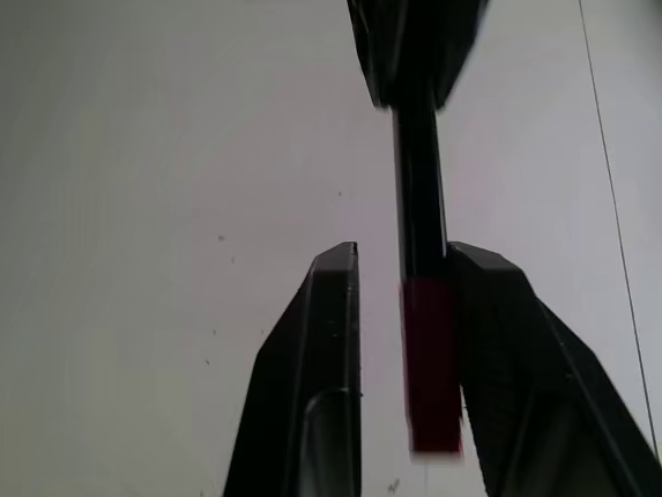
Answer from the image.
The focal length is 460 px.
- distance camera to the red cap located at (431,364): 85 mm
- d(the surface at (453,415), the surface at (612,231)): 263 mm
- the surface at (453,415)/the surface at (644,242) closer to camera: the surface at (453,415)
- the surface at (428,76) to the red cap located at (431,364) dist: 60 mm
